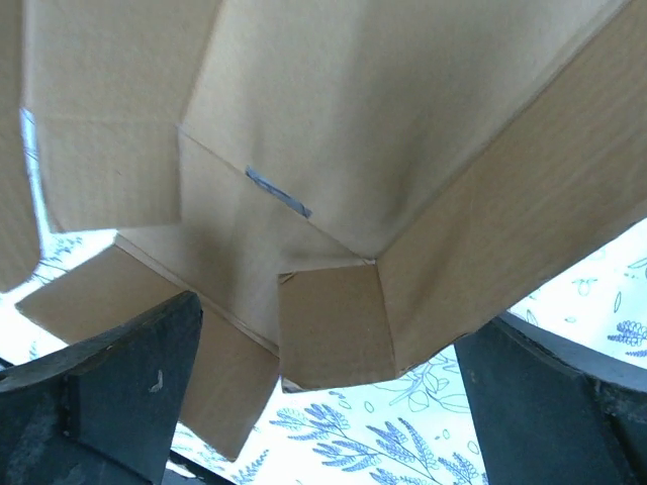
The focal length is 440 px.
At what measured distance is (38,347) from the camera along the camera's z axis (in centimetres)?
18.7

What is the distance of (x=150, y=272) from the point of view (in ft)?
0.535

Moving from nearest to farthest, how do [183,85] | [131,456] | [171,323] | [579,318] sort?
[131,456] → [171,323] → [183,85] → [579,318]

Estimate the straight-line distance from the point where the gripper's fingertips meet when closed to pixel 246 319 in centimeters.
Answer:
3.8

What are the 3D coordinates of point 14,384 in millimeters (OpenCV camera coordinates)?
(-51, 24, 72)

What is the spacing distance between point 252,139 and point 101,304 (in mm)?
75

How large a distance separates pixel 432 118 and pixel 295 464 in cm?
15.2

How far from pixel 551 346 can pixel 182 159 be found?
130 mm

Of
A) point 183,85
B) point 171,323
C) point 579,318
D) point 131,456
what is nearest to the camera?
point 131,456

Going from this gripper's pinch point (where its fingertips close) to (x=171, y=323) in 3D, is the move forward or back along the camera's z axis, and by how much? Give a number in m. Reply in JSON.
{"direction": "back", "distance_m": 0.027}

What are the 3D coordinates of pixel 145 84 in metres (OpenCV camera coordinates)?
(-0.055, -0.049, 0.135)

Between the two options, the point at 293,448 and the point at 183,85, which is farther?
the point at 293,448

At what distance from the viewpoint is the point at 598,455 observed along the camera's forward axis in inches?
2.64

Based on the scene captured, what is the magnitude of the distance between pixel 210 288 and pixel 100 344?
0.238ft

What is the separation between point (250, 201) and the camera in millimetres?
162

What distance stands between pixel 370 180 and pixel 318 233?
29 mm

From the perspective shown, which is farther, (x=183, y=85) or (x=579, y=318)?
(x=579, y=318)

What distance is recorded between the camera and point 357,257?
0.161 meters

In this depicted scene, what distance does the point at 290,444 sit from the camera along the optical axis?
0.187 meters

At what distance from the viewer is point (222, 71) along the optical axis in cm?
14.3

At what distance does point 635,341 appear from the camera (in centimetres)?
17.2

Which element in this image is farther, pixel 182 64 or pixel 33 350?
pixel 33 350

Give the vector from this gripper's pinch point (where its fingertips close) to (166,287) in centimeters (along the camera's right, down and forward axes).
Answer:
(-5.9, -0.3, 1.3)

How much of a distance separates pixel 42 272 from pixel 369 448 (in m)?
0.156

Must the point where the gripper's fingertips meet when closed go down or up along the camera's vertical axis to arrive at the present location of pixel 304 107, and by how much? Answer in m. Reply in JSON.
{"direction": "up", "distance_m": 0.064}

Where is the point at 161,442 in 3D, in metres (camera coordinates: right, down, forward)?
(-0.043, 0.053, 0.115)

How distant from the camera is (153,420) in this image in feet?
0.360
